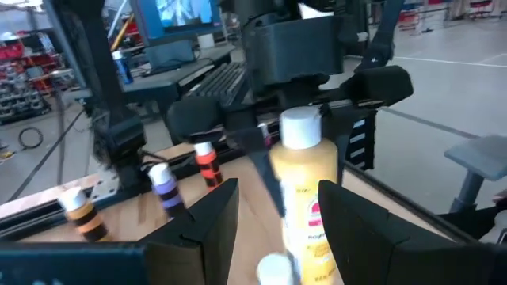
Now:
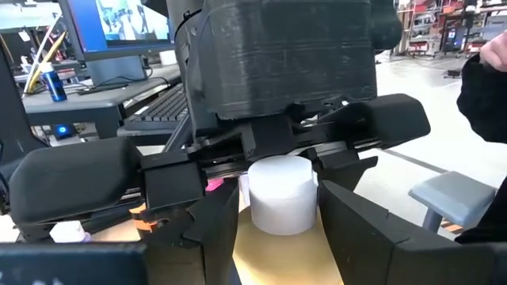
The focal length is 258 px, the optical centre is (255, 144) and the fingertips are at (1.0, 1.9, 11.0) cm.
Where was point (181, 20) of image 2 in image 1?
[246, 21]
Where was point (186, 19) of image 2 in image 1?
[250, 20]
